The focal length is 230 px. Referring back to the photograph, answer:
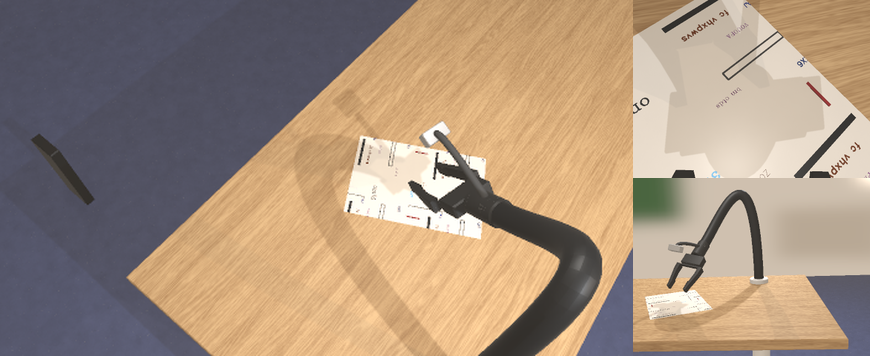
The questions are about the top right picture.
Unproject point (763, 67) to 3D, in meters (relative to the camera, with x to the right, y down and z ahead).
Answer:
(0.011, -0.020, 0.214)

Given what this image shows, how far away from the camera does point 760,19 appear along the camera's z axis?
0.758ft

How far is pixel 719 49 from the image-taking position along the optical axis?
0.217 metres

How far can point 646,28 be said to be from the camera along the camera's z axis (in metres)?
0.218

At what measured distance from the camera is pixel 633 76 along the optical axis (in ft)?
0.664

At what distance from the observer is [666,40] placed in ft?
0.708

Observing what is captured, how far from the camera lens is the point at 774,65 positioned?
21.6 centimetres

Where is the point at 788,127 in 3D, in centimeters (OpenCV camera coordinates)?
(3.2, 3.3, 19.8)

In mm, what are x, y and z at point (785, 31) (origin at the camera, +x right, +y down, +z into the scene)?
(34, -58, 230)

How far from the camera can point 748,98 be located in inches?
8.03

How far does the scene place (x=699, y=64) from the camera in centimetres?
21.0

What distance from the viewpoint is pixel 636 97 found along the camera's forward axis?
19.7cm
